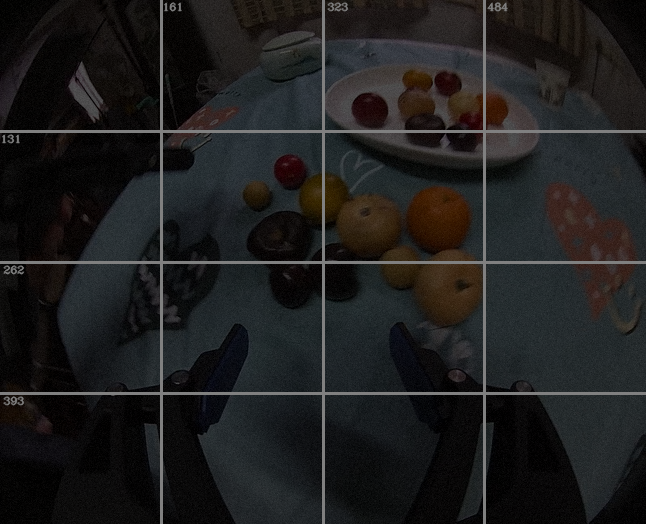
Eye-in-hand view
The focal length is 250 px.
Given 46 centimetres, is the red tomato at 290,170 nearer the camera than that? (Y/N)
Y.
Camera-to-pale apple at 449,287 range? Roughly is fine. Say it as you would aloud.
Twelve centimetres.
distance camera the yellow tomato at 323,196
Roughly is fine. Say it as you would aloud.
Seventeen centimetres.
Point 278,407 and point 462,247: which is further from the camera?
Point 462,247.
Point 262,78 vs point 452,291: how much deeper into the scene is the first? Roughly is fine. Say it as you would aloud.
Twenty-nine centimetres.
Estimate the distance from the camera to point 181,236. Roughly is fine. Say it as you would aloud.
Twenty-three centimetres.
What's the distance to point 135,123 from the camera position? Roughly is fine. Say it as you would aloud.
One hundred ninety-three centimetres.
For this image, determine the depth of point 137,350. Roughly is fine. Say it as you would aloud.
Eighteen centimetres.
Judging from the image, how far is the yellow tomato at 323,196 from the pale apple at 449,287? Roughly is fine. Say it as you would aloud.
Ten centimetres.
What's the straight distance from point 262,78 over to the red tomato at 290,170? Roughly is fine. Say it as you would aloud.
Thirty-eight centimetres.
